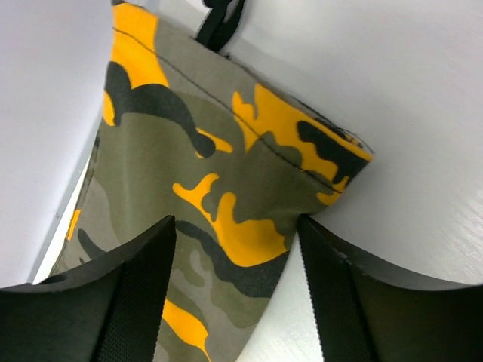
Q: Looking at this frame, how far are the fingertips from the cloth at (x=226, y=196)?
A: 0.021 m
